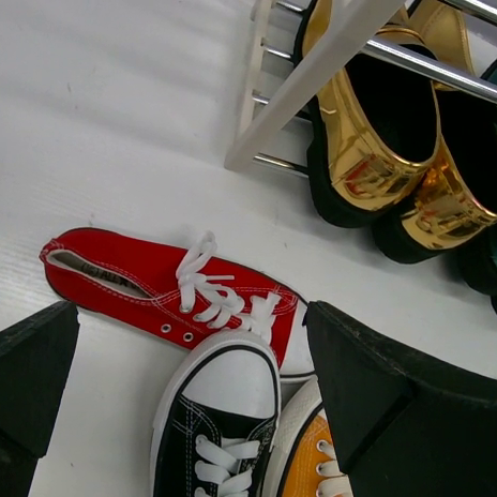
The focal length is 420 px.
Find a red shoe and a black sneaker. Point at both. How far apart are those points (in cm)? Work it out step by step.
Red shoe: pixel (157, 288), depth ~ 31.0 cm
Black sneaker: pixel (220, 406), depth ~ 29.5 cm
Offset across the image ~ 9.4 cm
Depth offset = 31.0 - 29.5 = 1.5 cm
Distance = sqrt(offset across the image**2 + depth offset**2) = sqrt(9.4**2 + 1.5**2) = 9.5 cm
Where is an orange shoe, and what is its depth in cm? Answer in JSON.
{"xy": [305, 482], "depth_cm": 31.7}
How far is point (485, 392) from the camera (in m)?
0.067
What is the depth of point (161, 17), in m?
0.408
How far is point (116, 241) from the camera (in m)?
0.321
